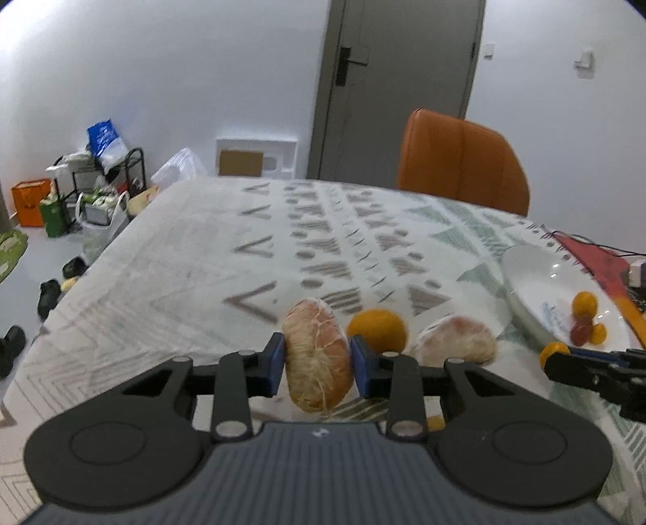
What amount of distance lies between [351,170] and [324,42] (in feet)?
2.510

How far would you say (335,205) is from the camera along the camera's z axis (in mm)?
417

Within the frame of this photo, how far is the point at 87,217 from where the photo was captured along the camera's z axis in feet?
4.051

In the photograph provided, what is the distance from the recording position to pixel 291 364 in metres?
0.127

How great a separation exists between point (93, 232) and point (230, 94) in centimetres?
103.1

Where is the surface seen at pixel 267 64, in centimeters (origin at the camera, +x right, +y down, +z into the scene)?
(-27.7, -107.6, 128.7)

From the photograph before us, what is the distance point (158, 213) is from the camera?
344 mm

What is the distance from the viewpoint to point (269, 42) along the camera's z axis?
1216 millimetres

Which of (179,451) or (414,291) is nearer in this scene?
(179,451)

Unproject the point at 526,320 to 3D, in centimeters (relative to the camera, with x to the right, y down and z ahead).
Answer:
(18.9, 4.7, 22.4)

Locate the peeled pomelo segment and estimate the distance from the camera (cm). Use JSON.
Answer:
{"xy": [317, 358], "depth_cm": 12.4}

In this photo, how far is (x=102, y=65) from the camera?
42.72 inches

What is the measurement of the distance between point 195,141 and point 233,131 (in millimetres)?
227

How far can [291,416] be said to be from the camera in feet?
0.543

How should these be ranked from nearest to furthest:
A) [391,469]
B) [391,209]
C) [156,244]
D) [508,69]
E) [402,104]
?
1. [391,469]
2. [156,244]
3. [391,209]
4. [508,69]
5. [402,104]

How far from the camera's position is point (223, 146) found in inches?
58.86

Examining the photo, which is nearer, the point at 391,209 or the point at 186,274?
the point at 186,274

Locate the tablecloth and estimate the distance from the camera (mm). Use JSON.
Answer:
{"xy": [194, 259], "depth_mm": 272}

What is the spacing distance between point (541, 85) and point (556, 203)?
54.9 cm
